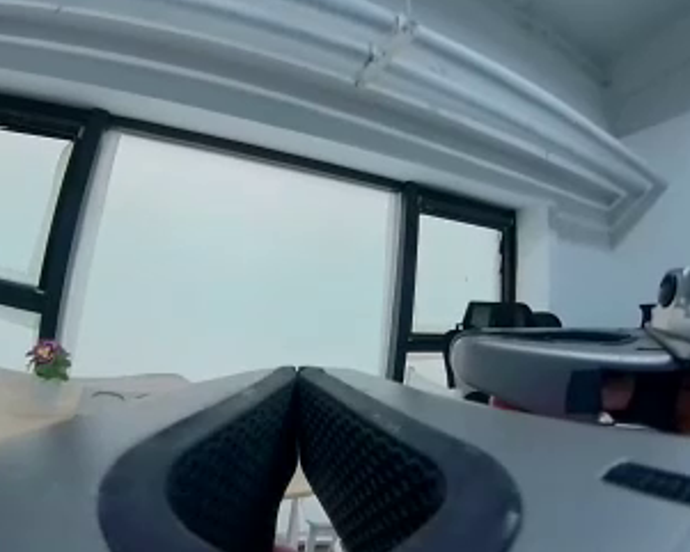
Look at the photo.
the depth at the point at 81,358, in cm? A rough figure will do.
Roughly 127 cm
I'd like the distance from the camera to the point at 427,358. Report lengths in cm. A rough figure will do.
Roughly 200 cm
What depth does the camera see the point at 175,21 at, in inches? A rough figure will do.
Roughly 35 in
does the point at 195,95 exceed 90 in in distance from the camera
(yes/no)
No
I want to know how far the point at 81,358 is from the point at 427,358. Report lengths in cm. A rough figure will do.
Roughly 176 cm
